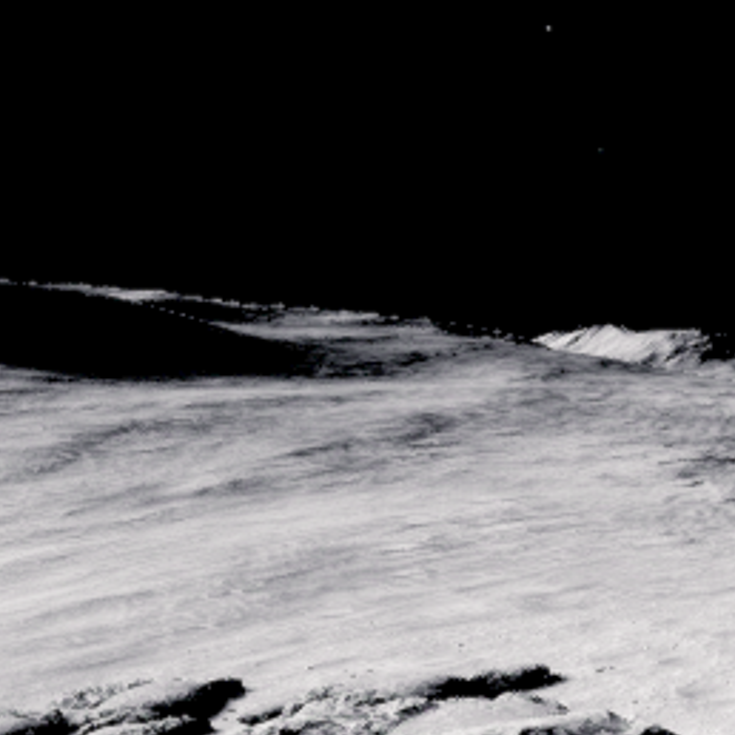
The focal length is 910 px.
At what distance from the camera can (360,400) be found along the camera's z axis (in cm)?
7208

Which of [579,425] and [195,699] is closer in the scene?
[195,699]

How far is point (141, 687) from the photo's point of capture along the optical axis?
10338mm

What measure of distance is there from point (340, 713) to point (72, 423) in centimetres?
5557

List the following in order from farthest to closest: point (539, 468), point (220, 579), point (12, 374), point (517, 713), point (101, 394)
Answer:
point (12, 374) > point (101, 394) > point (539, 468) > point (220, 579) > point (517, 713)

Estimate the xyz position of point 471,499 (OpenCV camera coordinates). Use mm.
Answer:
(3903, 4715, 32166)

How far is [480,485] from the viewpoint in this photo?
35686mm

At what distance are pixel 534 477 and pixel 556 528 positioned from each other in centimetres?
1311

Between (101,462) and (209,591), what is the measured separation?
93.2 ft

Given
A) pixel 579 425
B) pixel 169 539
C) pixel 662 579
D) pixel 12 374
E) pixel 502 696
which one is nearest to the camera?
pixel 502 696

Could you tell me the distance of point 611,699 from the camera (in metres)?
8.01

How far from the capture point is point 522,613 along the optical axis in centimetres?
1344

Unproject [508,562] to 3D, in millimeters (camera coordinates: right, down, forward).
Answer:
(3166, 4217, 19533)

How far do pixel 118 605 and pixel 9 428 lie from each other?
4154cm

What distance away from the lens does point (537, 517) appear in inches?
1077

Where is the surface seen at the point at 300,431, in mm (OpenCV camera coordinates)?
(-3416, 3814, 55047)

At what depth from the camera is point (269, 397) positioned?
243 feet

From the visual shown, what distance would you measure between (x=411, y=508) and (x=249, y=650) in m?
18.2

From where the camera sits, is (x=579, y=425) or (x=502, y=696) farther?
(x=579, y=425)

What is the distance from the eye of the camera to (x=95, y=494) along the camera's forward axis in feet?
129

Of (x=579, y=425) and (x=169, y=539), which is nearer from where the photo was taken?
(x=169, y=539)

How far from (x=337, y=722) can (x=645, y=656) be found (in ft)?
14.0

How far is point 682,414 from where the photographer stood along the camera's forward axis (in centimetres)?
6454
